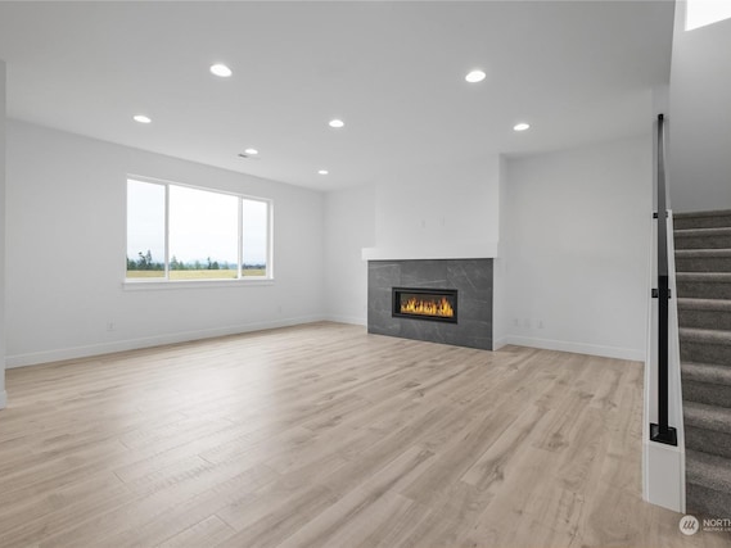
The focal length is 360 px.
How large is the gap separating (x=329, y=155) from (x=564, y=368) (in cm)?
398

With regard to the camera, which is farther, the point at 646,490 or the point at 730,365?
the point at 730,365

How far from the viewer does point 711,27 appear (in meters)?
4.32

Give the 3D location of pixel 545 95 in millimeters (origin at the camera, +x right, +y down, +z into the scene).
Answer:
(1641, -1629, 3277)

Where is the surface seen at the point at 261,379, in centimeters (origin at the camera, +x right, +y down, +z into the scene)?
(-101, 103, 347)

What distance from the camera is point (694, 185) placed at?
423 cm

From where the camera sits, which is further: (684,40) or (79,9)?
(684,40)

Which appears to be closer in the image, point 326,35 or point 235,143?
point 326,35

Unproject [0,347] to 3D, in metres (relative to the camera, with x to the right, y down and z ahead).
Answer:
(-2.84, 0.57, 2.78)

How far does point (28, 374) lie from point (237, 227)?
11.1ft

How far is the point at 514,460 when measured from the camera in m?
2.03

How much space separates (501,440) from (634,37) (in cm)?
285

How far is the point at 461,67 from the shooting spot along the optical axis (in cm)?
282

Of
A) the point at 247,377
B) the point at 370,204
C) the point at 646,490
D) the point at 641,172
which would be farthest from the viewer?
the point at 370,204

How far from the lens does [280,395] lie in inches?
119

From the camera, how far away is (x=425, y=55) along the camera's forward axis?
2663mm

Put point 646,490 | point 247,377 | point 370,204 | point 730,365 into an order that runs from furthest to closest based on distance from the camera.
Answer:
1. point 370,204
2. point 247,377
3. point 730,365
4. point 646,490

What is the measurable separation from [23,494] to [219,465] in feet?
2.83

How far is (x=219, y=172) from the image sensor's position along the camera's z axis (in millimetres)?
5800

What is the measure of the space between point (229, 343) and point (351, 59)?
13.3ft

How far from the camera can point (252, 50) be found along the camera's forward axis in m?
2.61

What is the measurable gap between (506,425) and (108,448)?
2.53 metres

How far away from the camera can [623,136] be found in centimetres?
429
